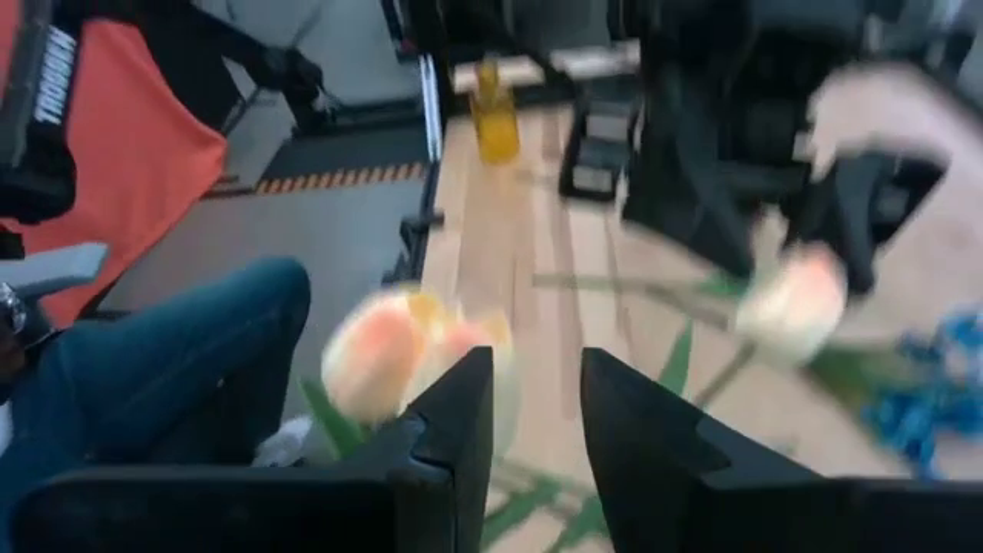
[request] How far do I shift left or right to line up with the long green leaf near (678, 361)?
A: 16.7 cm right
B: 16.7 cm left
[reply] A
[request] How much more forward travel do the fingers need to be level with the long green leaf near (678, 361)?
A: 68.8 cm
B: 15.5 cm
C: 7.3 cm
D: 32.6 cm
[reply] D
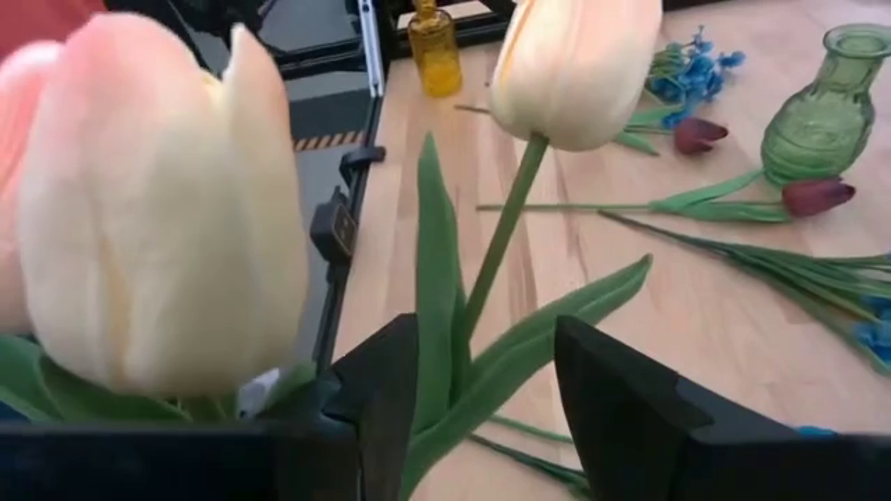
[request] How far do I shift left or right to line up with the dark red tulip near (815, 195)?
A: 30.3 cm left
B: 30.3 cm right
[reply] B
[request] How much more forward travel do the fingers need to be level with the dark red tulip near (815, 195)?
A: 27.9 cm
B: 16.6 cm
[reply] A
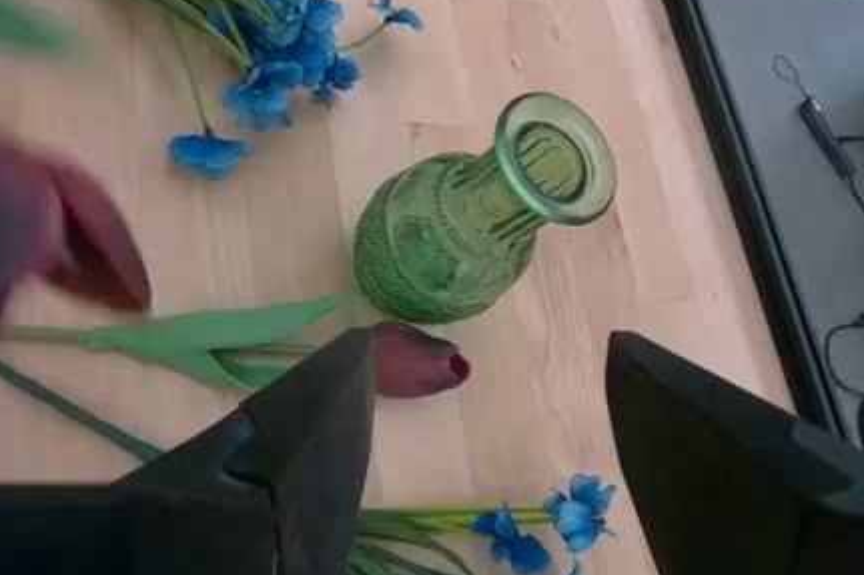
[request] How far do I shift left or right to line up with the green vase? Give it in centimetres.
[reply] 0.2 cm left
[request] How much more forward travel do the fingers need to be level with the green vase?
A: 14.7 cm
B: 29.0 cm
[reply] A
